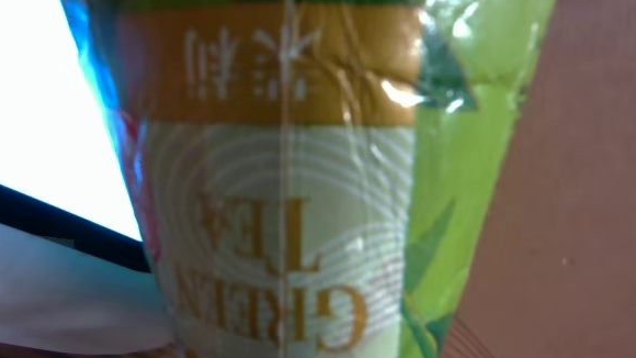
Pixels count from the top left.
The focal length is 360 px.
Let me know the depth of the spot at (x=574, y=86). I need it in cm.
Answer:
16.8 cm
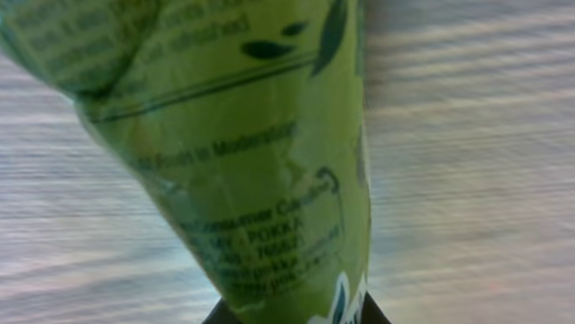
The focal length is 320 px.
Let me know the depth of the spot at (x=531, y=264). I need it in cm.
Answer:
13.3 cm
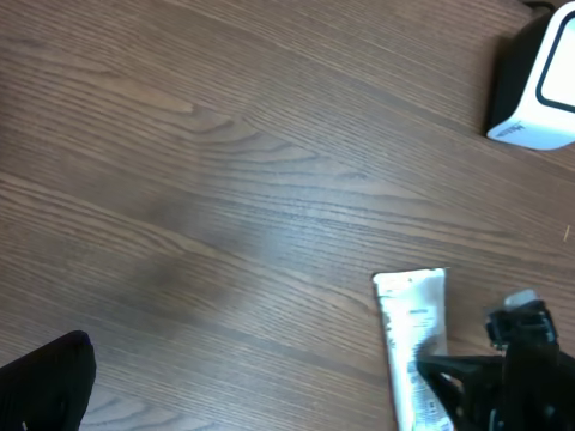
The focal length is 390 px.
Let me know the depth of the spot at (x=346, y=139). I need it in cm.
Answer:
40.2 cm
